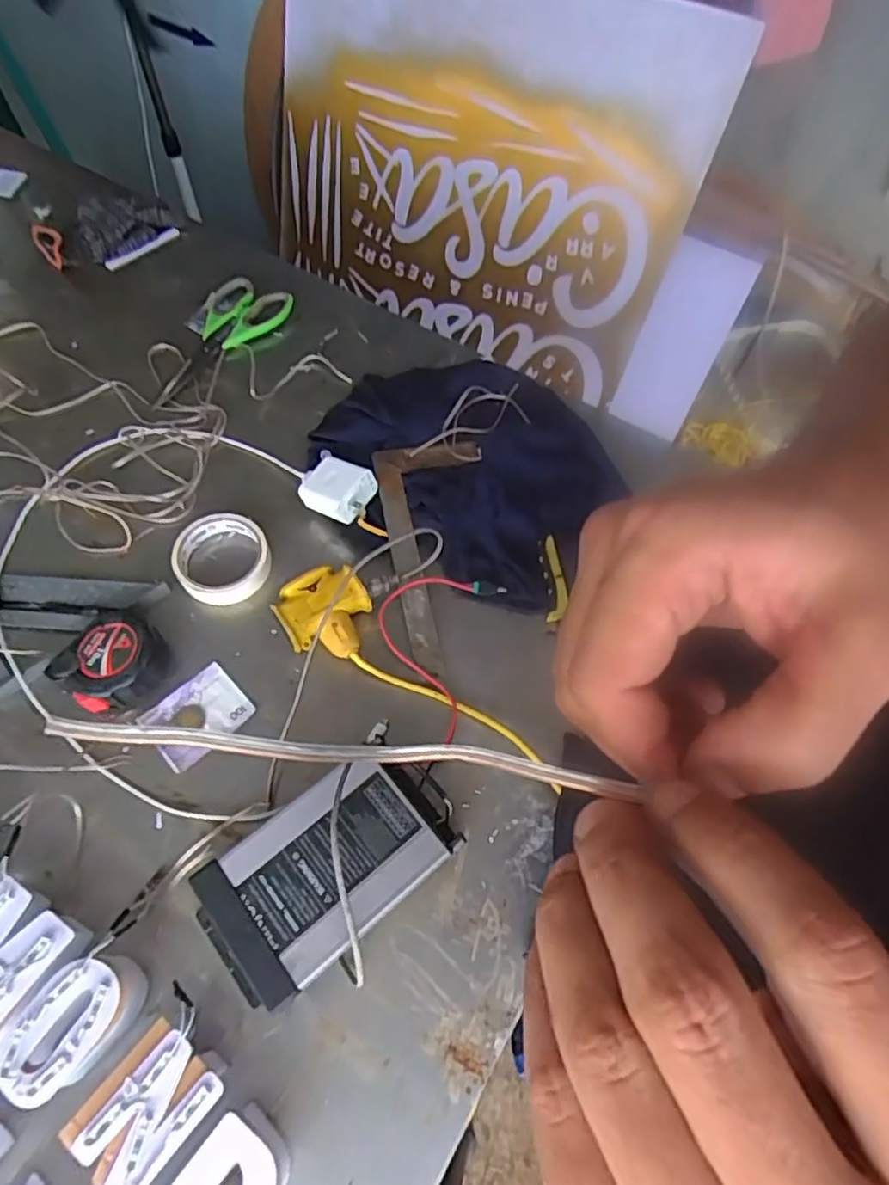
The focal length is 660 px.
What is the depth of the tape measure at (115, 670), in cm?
58.5
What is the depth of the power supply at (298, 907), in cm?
50.5
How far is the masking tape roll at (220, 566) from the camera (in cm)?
64.3
